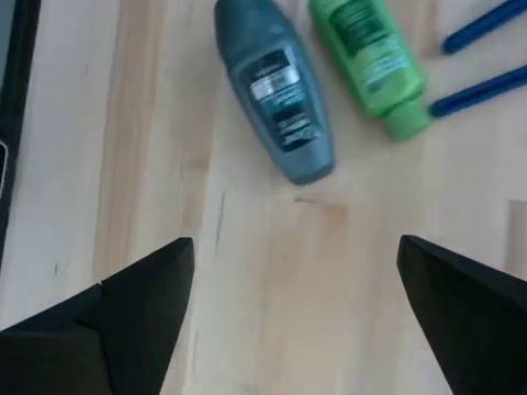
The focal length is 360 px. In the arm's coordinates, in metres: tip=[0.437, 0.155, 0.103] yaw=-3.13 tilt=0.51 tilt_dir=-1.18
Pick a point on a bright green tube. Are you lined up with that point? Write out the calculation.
Bright green tube: pixel (370, 55)
Spot straight below the gripper: (325, 247)
Error right in the image ~ 0.027 m
Error up in the image ~ 0.104 m
Image right, in the arm's axes = (cos(yaw), sin(yaw)) = (cos(-3.13), sin(-3.13)) = (-1.000, -0.012)
Image up, in the arm's axes = (-sin(yaw), cos(yaw)) = (0.012, -1.000)
Move = error right * image right + error up * image up = 0.027 * (-1.000, -0.012) + 0.104 * (0.012, -1.000) = (-0.026, -0.104) m
New position = tip + move = (0.437, 0.155) + (-0.026, -0.104) = (0.411, 0.051) m
Distance to move = sqrt((-0.026)**2 + (-0.104)**2) = 0.107 m
Lined up (within 0.02 m)? 0.107 >= 0.02, so no
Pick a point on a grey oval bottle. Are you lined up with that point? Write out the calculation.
Grey oval bottle: pixel (275, 89)
Spot straight below the gripper: (325, 247)
Error right in the image ~ -0.023 m
Error up in the image ~ 0.083 m
Image right, in the arm's axes = (cos(yaw), sin(yaw)) = (cos(-3.13), sin(-3.13)) = (-1.000, -0.012)
Image up, in the arm's axes = (-sin(yaw), cos(yaw)) = (0.012, -1.000)
Move = error right * image right + error up * image up = -0.023 * (-1.000, -0.012) + 0.083 * (0.012, -1.000) = (0.024, -0.083) m
New position = tip + move = (0.437, 0.155) + (0.024, -0.083) = (0.461, 0.072) m
Distance to move = sqrt(0.024**2 + (-0.083)**2) = 0.086 m
Lined up (within 0.02 m)? 0.086 >= 0.02, so no
